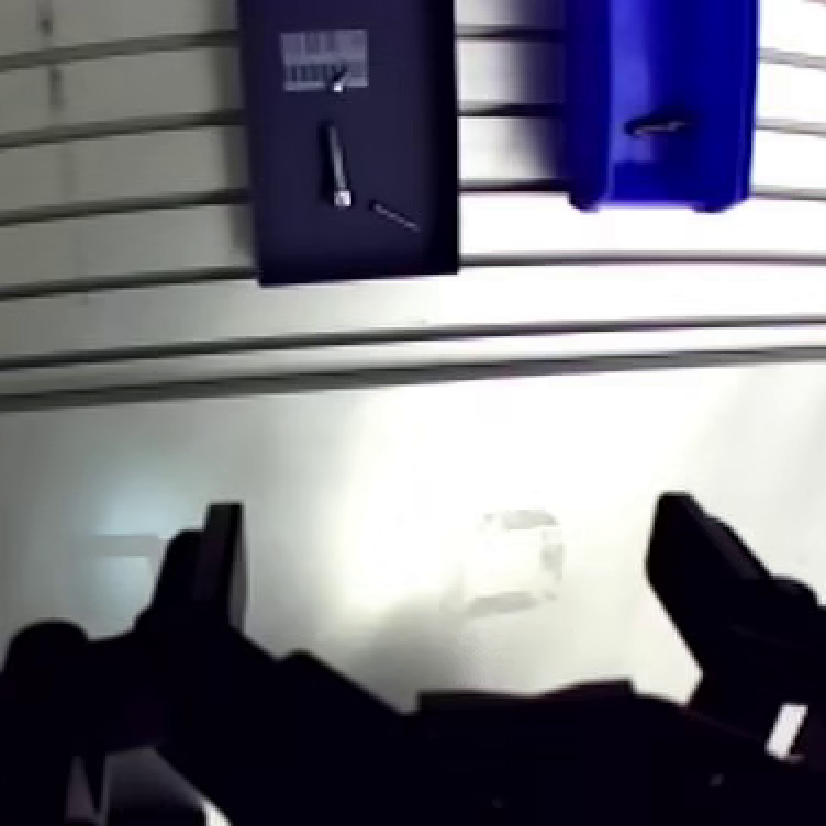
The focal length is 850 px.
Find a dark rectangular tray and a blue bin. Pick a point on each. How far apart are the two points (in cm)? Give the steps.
Dark rectangular tray: at (321, 242), depth ≈ 52.2 cm
Blue bin: at (660, 53), depth ≈ 47.8 cm
Difference across the image ≈ 25.6 cm
Depth difference = 52.2 - 47.8 = 4.4 cm
Distance = √(difference across the image² + depth difference²) = √(25.6² + 4.4²) = 26.0 cm
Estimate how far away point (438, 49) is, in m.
0.469
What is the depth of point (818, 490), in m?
0.628
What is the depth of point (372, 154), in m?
0.499
